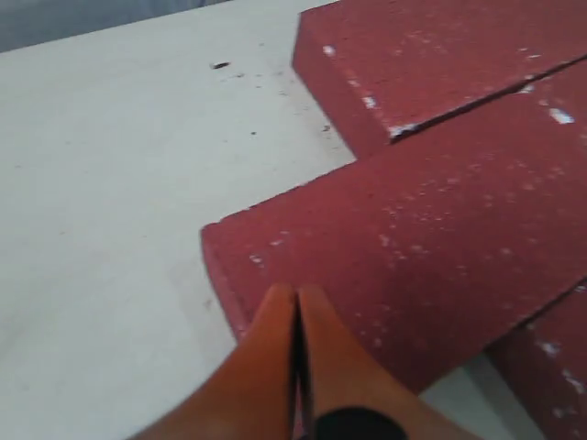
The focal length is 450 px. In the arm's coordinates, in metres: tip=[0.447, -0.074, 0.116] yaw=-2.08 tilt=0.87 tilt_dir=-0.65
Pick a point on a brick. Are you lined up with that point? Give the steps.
Brick: at (438, 240)
Spot straight below the gripper: (259, 371)
Error right in the picture ≈ 0.094 m
Error up in the picture ≈ 0.069 m
Picture right, in the arm's axes = (cos(yaw), sin(yaw)) = (cos(-2.08), sin(-2.08)) = (-0.487, -0.873)
Picture up, in the arm's axes = (-sin(yaw), cos(yaw)) = (0.873, -0.487)
Move = error right × picture right + error up × picture up = 0.094 × (-0.487, -0.873) + 0.069 × (0.873, -0.487) = (0.014, -0.116) m
Goal = tip + move = (0.447, -0.074) + (0.014, -0.116) = (0.461, -0.190) m
Length of the move = √(0.014² + (-0.116)²) = 0.117 m
Lined up (within 0.02 m)? 0.117 ≥ 0.02, so no
